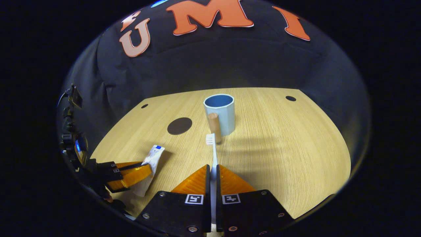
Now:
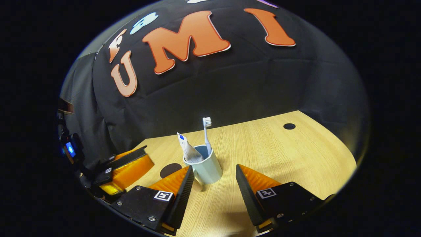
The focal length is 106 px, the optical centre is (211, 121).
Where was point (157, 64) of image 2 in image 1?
[177, 27]
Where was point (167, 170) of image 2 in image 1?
[176, 124]
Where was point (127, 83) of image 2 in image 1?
[136, 45]
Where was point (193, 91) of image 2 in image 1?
[209, 52]
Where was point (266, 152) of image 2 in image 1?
[272, 113]
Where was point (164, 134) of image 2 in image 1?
[167, 92]
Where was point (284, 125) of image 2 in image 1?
[287, 97]
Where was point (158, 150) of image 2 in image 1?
[162, 107]
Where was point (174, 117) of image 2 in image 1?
[182, 75]
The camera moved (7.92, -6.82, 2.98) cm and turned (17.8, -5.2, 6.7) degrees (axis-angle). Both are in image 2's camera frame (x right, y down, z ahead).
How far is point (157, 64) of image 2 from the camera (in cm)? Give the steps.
Match in image 1: (177, 27)
Lens distortion: too large to triangulate
Depth ≈ 39.1 cm
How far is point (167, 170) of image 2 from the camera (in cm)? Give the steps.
Match in image 1: (176, 124)
Lens distortion: too large to triangulate
Depth ≈ 32.8 cm
